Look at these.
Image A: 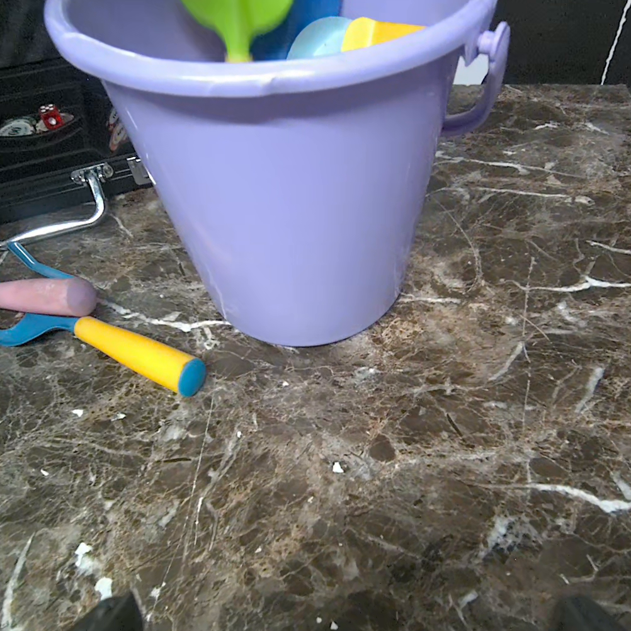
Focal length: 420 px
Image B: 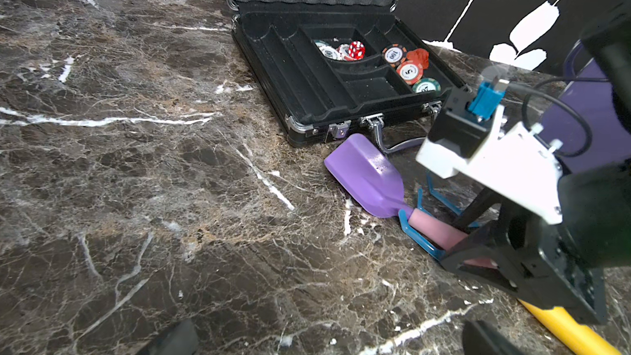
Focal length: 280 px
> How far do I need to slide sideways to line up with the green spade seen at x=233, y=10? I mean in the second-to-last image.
65 millimetres to the left
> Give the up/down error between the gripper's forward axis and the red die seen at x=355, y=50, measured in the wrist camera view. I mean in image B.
58 millimetres up
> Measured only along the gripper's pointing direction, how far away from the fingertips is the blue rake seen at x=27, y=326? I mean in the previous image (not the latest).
230 millimetres
